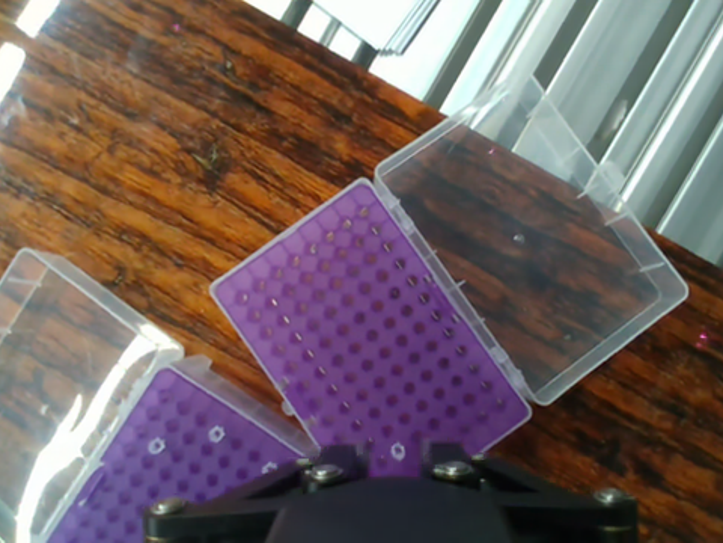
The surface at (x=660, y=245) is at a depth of 12.4 inches.
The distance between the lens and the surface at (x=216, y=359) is 13.2 inches.
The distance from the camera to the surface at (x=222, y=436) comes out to 11.3 inches.
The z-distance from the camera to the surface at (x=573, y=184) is 12.5 inches.
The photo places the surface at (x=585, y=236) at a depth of 12.5 inches.
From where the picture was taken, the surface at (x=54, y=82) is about 13.5 inches away.
